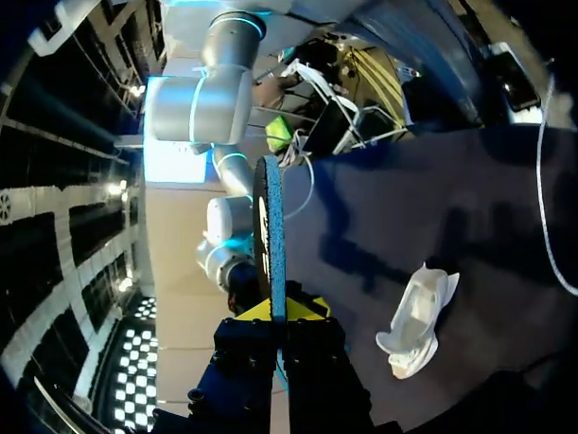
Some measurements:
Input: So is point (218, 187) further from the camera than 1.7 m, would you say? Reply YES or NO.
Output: YES.
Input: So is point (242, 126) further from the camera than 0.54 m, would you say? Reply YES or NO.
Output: NO.
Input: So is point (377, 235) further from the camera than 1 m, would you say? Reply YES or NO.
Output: NO.
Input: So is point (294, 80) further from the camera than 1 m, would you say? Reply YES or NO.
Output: YES.
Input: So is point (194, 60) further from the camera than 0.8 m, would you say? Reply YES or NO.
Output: YES.
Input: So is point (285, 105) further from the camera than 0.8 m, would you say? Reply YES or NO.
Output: YES.
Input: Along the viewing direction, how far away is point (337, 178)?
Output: 0.68 m.
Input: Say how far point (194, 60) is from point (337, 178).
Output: 2.20 m.
